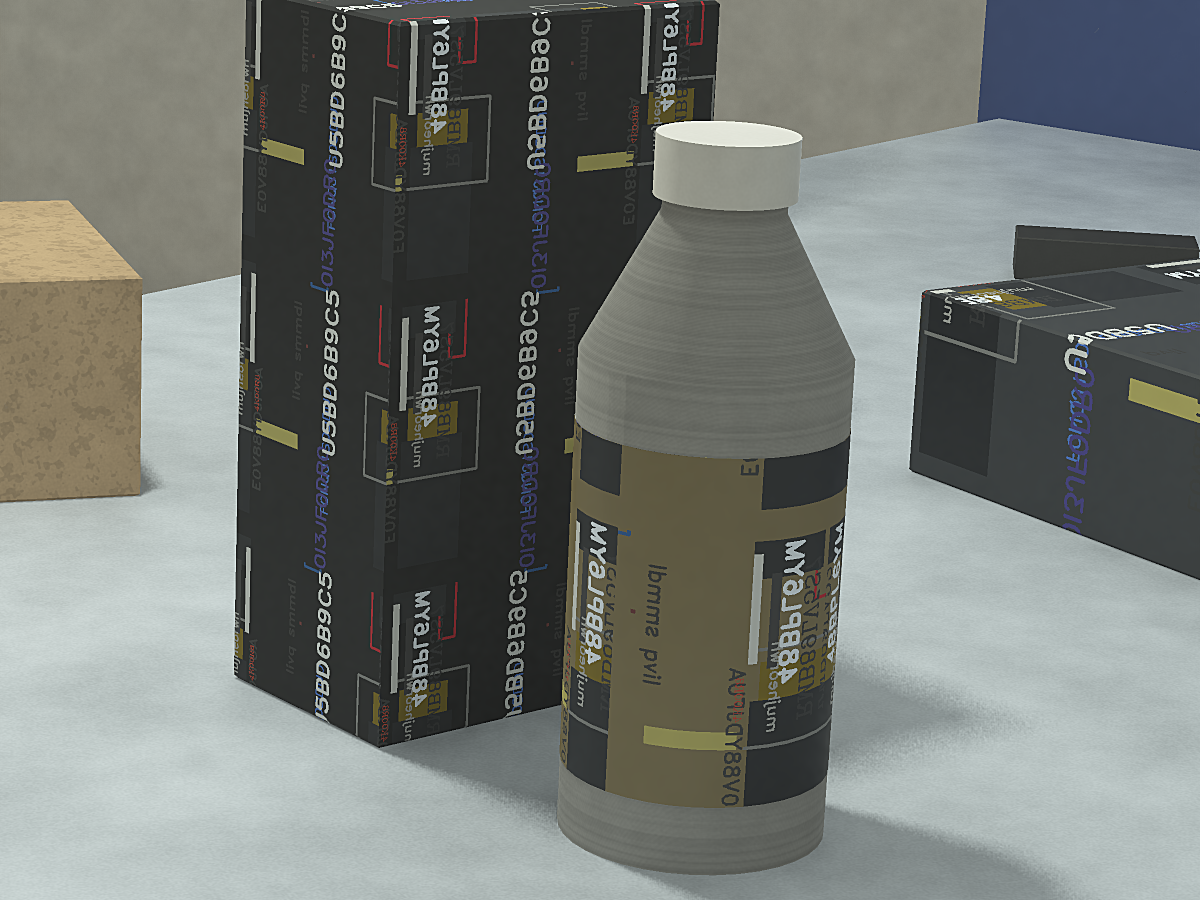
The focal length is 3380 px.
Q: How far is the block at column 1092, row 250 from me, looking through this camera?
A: 128.3 centimeters.
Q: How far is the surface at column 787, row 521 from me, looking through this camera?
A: 68.6 centimeters.
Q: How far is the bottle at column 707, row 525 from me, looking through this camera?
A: 68.2 centimeters.
